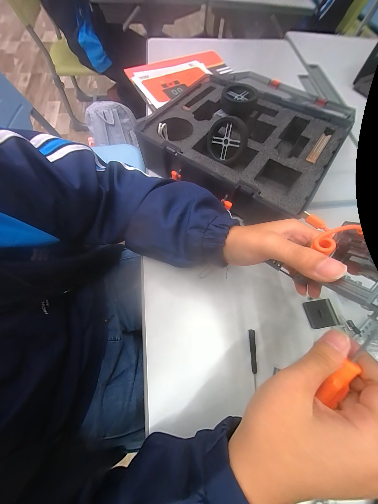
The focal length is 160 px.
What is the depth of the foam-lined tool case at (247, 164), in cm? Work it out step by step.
Edge pixels: (146, 117), (308, 206)
Actual span ≈ 34.2 cm
Apparent span = √((308 - 146)² + (206 - 117)²) = 185 px
Depth = focal length · actual span / apparent span = 160 · 34.2 / 185 = 29.6 cm
